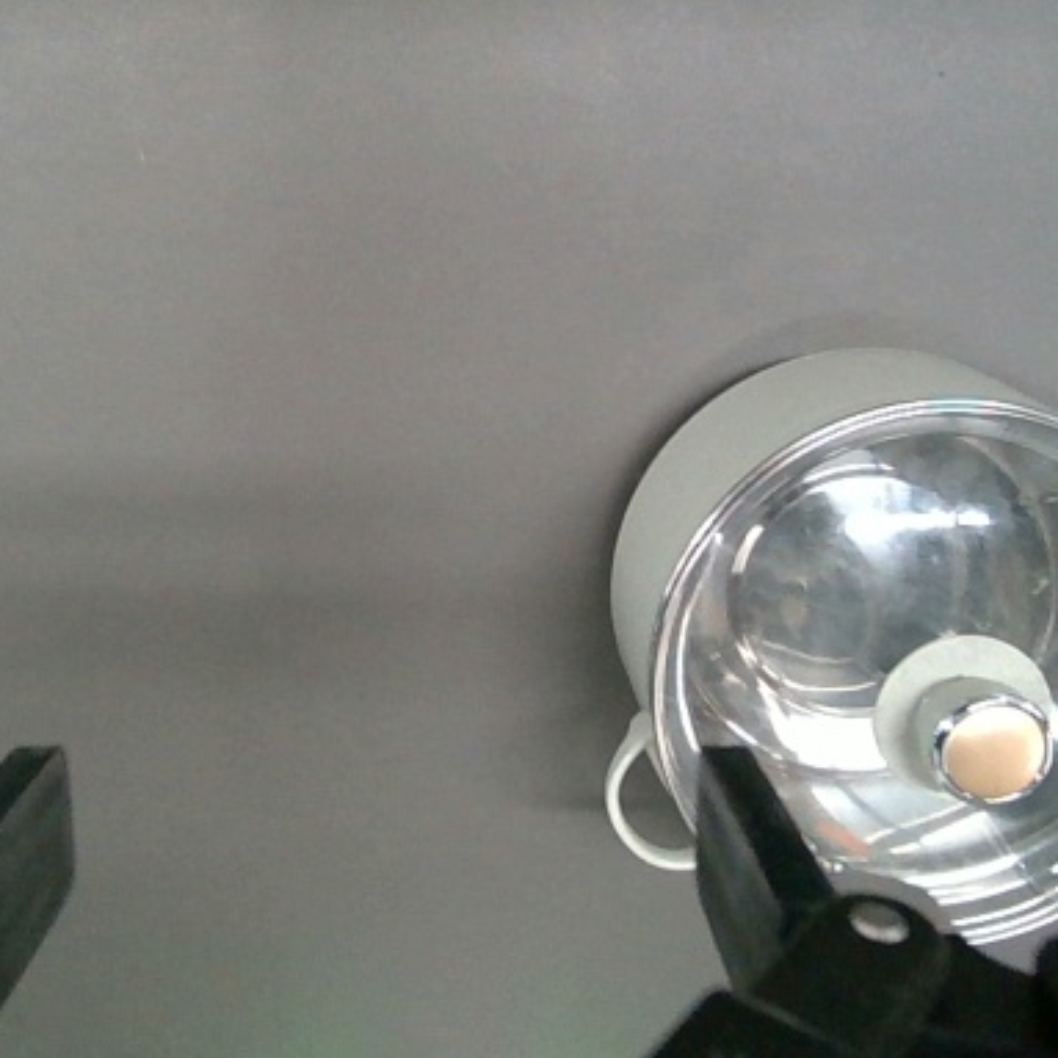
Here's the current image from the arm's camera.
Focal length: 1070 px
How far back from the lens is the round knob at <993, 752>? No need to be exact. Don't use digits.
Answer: Fifteen inches.
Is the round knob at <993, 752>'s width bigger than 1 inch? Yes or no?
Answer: Yes.
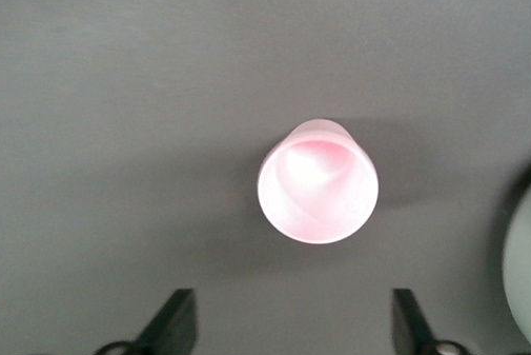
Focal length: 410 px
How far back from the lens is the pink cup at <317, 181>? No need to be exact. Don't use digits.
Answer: Thirteen inches.
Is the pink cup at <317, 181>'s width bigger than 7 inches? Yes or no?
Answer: No.
